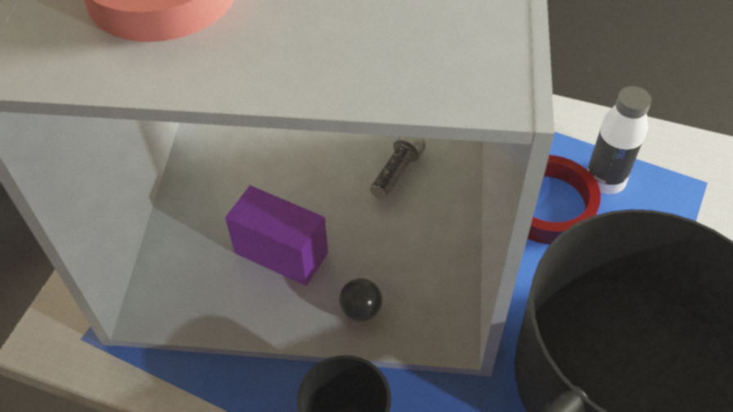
How far from the camera would you say the bottle seen at (620, 140) is, in millimetres? Use a full sentence. Answer: From the look of it, the bottle seen at (620, 140) is 766 millimetres from the camera.
Report the depth value at the bolt seen at (397, 164). Report lengths in millimetres. Use a full sentence. Answer: The distance between the lens and the bolt seen at (397, 164) is 816 millimetres.
Can you tell how far the ball seen at (360, 299) is from the camera, in millimetres? Use a full sentence. Answer: The z-distance from the camera to the ball seen at (360, 299) is 708 millimetres.
Camera distance of the block seen at (277, 235), in millimetres? Use a full sentence. Answer: Relative to the camera, the block seen at (277, 235) sits at a depth of 721 millimetres.
Depth reading at the spot at (470, 22), in millimetres? Use a full sentence. Answer: Seen from the camera, the spot at (470, 22) lies at a depth of 508 millimetres.
whats closer to the camera the spot at (142, 150) or the spot at (75, 405)
Use a full sentence. Answer: Of the spot at (75, 405) and the spot at (142, 150), the one nearer the lens is the spot at (142, 150).
what depth is the spot at (712, 205) at
Report lengths in millimetres. Use a full sentence. Answer: The spot at (712, 205) lies at roughly 822 millimetres from the camera.
